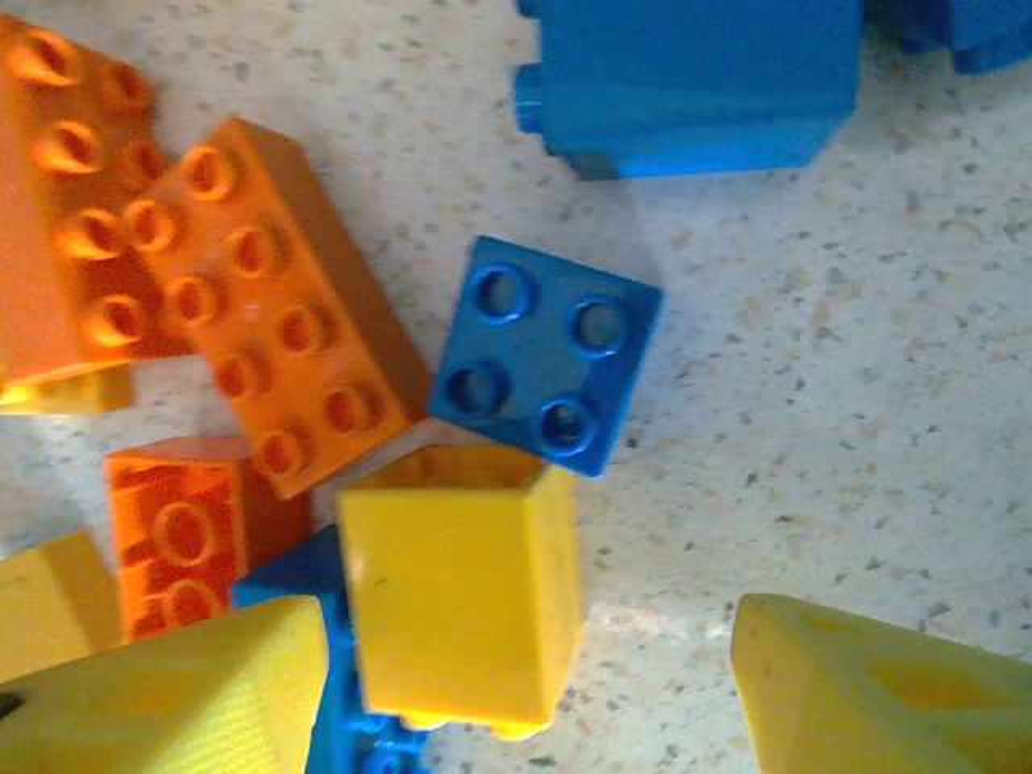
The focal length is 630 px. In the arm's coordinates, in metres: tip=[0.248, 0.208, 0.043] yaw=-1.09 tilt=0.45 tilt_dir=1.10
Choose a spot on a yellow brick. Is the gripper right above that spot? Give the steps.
Yellow brick: pixel (460, 536)
Where the gripper would land: (530, 623)
Gap right in the picture ≈ -0.011 m
Gap up in the picture ≈ 0.014 m
Picture right, in the arm's axes = (cos(yaw), sin(yaw)) = (cos(-1.09), sin(-1.09)) = (0.462, -0.887)
Picture up, in the arm's axes = (-sin(yaw), cos(yaw)) = (0.887, 0.462)
Move = gap right * picture right + gap up * picture up = -0.011 * (0.462, -0.887) + 0.014 * (0.887, 0.462) = (0.007, 0.016) m
Target = tip + move = (0.248, 0.208) + (0.007, 0.016) = (0.255, 0.224) m
Length of the move = sqrt(0.007^2 + 0.016^2) = 0.017 m
Lined up (within 0.02 m)? 0.017 < 0.02, so yes
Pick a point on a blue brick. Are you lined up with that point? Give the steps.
Blue brick: pixel (550, 334)
Where the gripper would land: (530, 623)
Gap right in the picture ≈ 0.001 m
Gap up in the picture ≈ 0.043 m
Picture right, in the arm's axes = (cos(yaw), sin(yaw)) = (cos(-1.09), sin(-1.09)) = (0.462, -0.887)
Picture up, in the arm's axes = (-sin(yaw), cos(yaw)) = (0.887, 0.462)
Move = gap right * picture right + gap up * picture up = 0.001 * (0.462, -0.887) + 0.043 * (0.887, 0.462) = (0.039, 0.019) m
Target = tip + move = (0.248, 0.208) + (0.039, 0.019) = (0.287, 0.227) m
Length of the move = sqrt(0.039^2 + 0.019^2) = 0.043 m
Lined up (within 0.02 m)? 0.043 >= 0.02, so no
